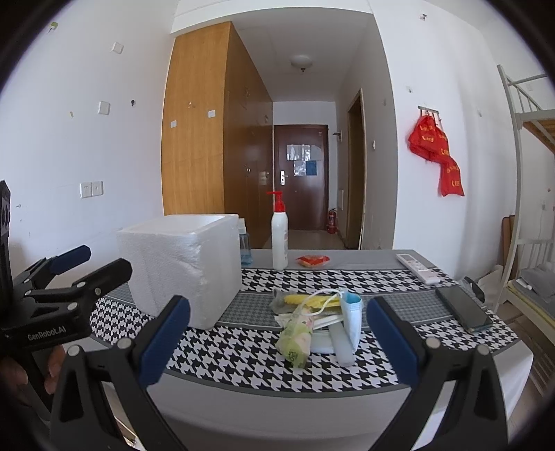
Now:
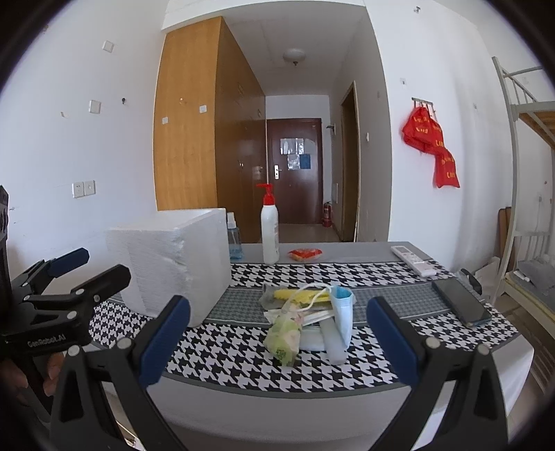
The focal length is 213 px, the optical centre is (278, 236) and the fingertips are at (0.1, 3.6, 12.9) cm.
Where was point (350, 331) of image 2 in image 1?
[358, 335]
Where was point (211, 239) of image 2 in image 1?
[224, 245]
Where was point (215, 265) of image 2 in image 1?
[227, 270]
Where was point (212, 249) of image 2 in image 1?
[224, 254]
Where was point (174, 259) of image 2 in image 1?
[190, 263]
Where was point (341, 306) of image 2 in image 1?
[351, 311]
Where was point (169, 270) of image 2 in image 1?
[184, 274]
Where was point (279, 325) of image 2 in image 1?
[291, 328]
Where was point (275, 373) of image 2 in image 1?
[287, 374]
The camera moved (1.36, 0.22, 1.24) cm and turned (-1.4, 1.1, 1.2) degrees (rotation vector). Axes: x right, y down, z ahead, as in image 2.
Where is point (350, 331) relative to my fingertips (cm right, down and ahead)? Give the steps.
Match in image 1: (358, 335)
Lens distortion: too large to triangulate
Estimated depth ≈ 24.1 cm
Right of the camera ≈ 9.2 cm
Down from the camera ≈ 12.1 cm
Offset = (right, down, depth) - fingertips = (9.2, 12.1, 24.1) - (0.1, 3.6, 12.9) = (9.1, 8.5, 11.2) cm
Between the fingers? no
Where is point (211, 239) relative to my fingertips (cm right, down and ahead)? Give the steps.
Match in image 1: (224, 245)
Lens distortion: small
Corrected for the turn = (224, 245) rotated by (1.4, -1.1, -1.2) degrees = (220, 241)
Disparity in x = 220 - 211 = 9 px, too small to triangulate
Estimated depth ≈ 34.8 cm
Right of the camera ≈ -11.3 cm
Down from the camera ≈ 0.6 cm
Offset = (right, down, depth) - fingertips = (-11.3, 0.6, 34.8) - (0.1, 3.6, 12.9) = (-11.4, -3.0, 21.9) cm
Between the fingers? no
